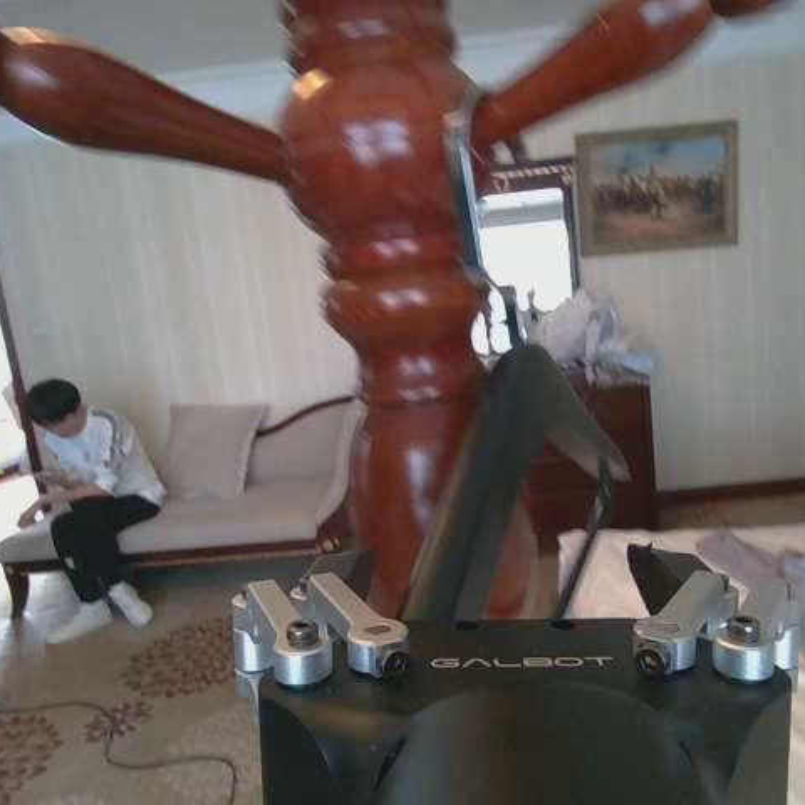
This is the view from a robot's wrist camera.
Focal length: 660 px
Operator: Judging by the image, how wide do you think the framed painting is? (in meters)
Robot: Roughly 0.82 m.
